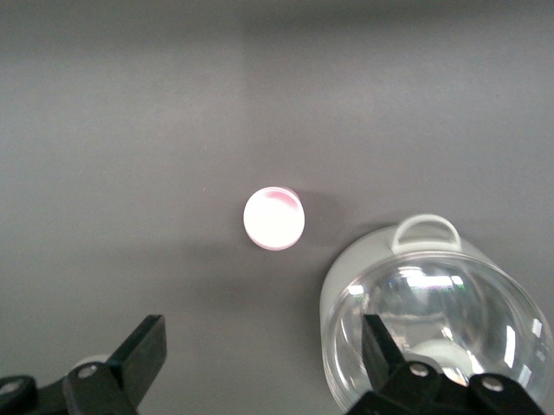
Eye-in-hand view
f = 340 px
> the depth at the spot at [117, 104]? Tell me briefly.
The depth of the spot at [117, 104] is 0.489 meters.
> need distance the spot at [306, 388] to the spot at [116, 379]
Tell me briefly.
distance from the spot at [306, 388] to the spot at [116, 379] is roughly 0.486 meters
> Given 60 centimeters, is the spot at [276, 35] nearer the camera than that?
yes
